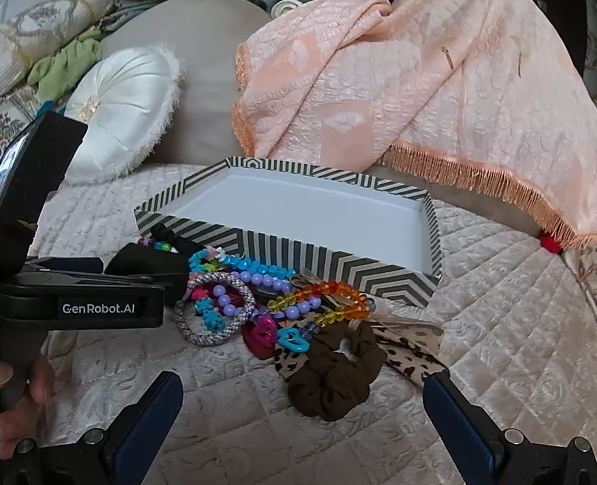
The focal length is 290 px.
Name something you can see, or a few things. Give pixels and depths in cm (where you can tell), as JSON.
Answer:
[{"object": "brown scrunchie", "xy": [333, 377], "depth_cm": 13.6}, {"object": "leopard-print band", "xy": [412, 349]}]

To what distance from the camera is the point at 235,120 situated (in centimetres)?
52.0

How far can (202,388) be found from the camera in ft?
0.50

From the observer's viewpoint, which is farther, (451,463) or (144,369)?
(144,369)

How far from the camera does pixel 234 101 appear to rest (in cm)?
56.4

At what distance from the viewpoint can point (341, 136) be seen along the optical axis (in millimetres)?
486

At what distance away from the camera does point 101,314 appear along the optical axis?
0.10m

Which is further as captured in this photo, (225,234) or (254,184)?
(254,184)

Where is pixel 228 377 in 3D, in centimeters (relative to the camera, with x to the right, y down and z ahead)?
(-4.5, 8.4, 16.2)

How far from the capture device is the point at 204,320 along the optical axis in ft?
0.62

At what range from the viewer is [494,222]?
1.449 feet

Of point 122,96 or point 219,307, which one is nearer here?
point 219,307

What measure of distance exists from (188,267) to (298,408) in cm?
14.5

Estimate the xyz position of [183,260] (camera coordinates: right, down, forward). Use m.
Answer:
(-0.097, 0.013, 0.227)

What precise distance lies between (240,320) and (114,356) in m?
0.10

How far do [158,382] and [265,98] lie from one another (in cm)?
52.7

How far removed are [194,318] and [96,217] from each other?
31.2 centimetres

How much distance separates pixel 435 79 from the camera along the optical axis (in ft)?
1.30
